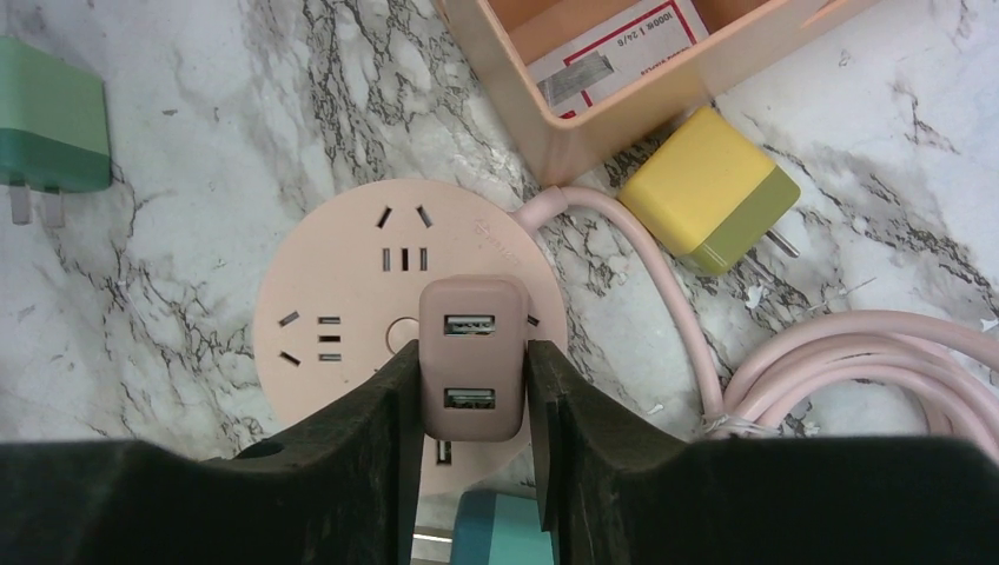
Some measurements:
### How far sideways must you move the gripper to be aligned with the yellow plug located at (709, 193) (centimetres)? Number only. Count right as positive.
7.5

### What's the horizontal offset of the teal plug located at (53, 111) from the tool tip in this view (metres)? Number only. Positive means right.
-0.153

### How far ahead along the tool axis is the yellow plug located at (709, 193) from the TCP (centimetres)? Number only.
4.8

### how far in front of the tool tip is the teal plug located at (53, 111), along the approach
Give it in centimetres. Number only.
8.4

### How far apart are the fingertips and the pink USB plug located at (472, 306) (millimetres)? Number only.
26

